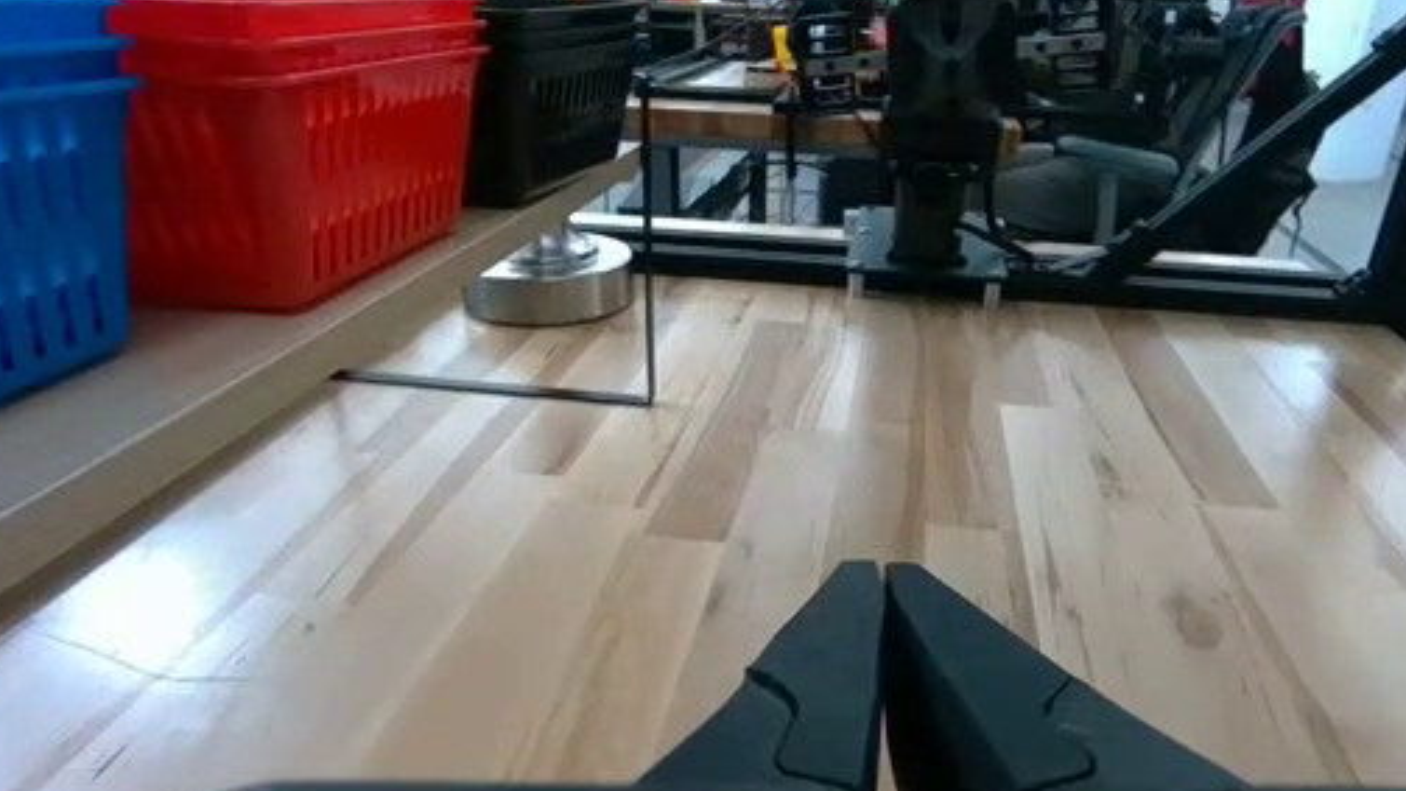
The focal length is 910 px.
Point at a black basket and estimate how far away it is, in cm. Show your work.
Location: (557, 74)
Opposite edges: (546, 191), (559, 1)
Apparent size = √((559 - 546)² + (191 - 1)²) = 190 px
Physical size ≈ 6.8 cm
Depth = focal length × physical size / apparent size = 910 × 6.8 / 190 = 32.6 cm
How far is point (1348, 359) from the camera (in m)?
0.645
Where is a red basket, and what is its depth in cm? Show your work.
Location: (294, 166)
Opposite edges: (301, 72), (319, 298)
Apparent size = √((319 - 301)² + (298 - 72)²) = 227 px
Physical size ≈ 5.5 cm
Depth = focal length × physical size / apparent size = 910 × 5.5 / 227 = 22.0 cm
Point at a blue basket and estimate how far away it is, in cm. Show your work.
Location: (20, 297)
Opposite edges: (25, 90), (25, 389)
Apparent size = 389 - 90 = 299 px
Physical size ≈ 5.6 cm
Depth = focal length × physical size / apparent size = 910 × 5.6 / 299 = 17.0 cm
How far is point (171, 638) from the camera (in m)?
0.338
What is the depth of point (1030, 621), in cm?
36.7
